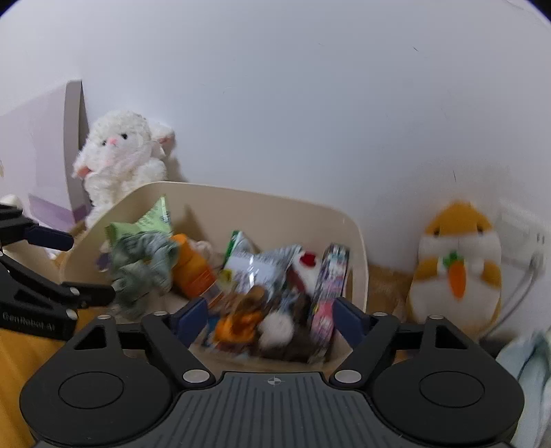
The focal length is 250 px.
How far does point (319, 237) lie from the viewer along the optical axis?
1.016ft

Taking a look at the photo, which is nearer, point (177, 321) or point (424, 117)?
point (177, 321)

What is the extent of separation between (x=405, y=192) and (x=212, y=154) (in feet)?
0.890

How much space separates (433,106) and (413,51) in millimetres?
71

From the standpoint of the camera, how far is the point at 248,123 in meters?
0.317

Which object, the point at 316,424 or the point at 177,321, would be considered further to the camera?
the point at 177,321

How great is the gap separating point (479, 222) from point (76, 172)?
542mm

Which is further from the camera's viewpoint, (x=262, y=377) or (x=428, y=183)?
(x=428, y=183)

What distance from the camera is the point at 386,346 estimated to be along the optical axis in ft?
0.213

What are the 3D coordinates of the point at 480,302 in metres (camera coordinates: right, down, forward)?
(0.247, 0.078, 0.219)

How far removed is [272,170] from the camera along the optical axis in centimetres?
35.7

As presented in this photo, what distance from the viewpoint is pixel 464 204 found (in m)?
0.257

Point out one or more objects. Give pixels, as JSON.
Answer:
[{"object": "carrot", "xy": [458, 262]}]

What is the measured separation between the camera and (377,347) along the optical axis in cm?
6.5

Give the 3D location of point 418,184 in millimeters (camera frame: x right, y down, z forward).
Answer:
(191, -68, 288)

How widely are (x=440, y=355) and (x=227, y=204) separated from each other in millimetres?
285

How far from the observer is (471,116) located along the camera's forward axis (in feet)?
0.656

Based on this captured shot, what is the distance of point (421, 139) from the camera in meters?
0.256
